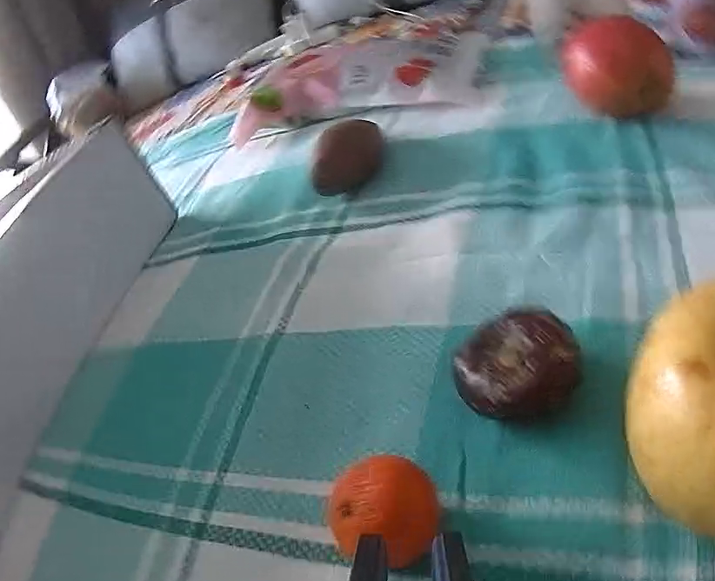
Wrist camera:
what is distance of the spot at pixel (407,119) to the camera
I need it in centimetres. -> That's 38.3 centimetres.
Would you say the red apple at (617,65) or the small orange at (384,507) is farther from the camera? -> The red apple, it's more distant.
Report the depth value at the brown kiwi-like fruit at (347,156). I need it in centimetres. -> Looks like 31.2 centimetres.
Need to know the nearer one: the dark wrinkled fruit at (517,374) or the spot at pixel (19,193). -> The dark wrinkled fruit at (517,374) is nearer.
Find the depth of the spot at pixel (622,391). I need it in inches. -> Close to 6.2 inches.
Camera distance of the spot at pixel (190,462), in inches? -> About 8.2 inches from the camera.
